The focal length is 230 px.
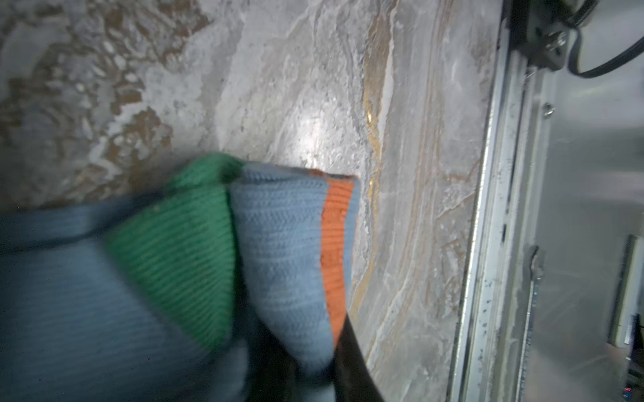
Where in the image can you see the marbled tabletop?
(314, 87)

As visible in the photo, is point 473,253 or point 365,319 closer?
point 365,319

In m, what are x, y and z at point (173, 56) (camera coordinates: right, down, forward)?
(-0.046, -0.040, 0.072)

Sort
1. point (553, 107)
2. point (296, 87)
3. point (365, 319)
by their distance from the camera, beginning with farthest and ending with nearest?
point (553, 107) → point (365, 319) → point (296, 87)

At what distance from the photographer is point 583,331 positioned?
0.285 m

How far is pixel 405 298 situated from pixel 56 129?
0.161 meters

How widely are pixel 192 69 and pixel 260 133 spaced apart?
0.093ft

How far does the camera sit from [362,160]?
0.362ft

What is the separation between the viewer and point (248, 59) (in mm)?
83

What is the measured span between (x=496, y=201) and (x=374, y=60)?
5.51 inches

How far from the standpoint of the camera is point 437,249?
0.144 m

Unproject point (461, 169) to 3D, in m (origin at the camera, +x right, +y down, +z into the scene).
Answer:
(0.095, -0.013, 0.148)

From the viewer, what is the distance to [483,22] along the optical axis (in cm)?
14.6

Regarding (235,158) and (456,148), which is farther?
(456,148)

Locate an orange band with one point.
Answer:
[334, 244]

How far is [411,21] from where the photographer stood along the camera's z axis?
0.386ft

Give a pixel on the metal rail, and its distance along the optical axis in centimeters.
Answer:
[501, 208], 17.4 centimeters

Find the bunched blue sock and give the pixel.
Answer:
[278, 244]

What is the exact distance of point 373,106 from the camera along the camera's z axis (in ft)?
0.364

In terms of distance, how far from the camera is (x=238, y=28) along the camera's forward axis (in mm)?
80

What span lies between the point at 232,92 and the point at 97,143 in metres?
0.042
